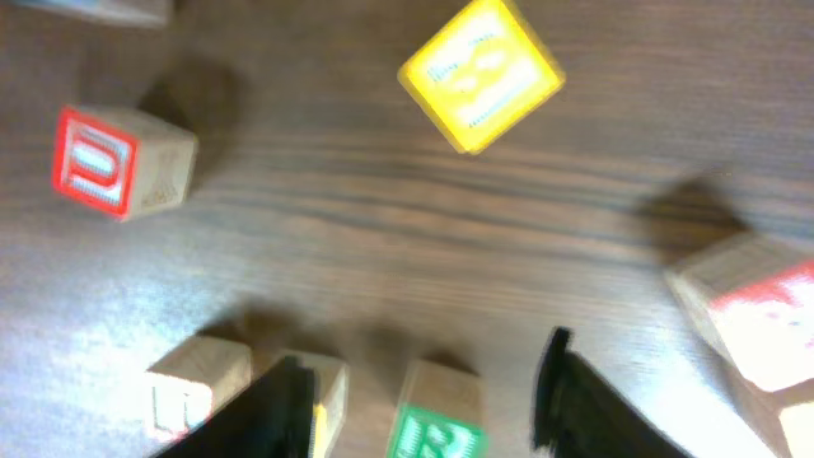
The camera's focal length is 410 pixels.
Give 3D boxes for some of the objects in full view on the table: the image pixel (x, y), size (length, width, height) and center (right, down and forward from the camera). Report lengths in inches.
- wooden toy block: [122, 163], [1.3, 1.3, 1.2], [-4.0, -1.0, 6.0] in

